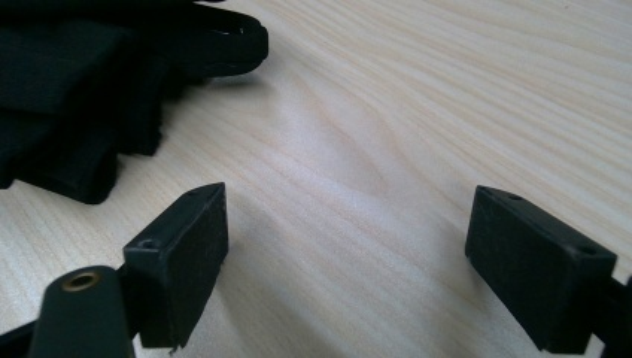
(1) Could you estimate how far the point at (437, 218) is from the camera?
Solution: The point at (437, 218) sits 11.1 cm from the camera.
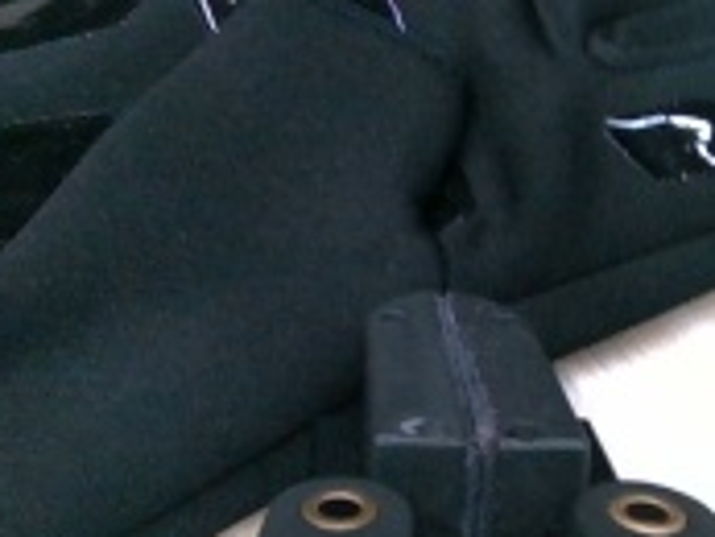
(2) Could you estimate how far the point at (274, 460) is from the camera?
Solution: The point at (274, 460) sits 11.0 cm from the camera.
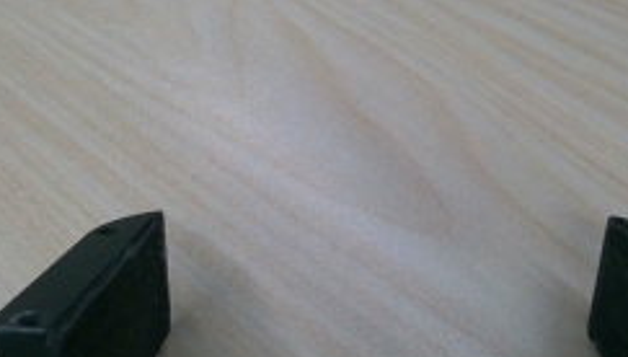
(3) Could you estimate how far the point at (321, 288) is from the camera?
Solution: The point at (321, 288) sits 10.8 cm from the camera.
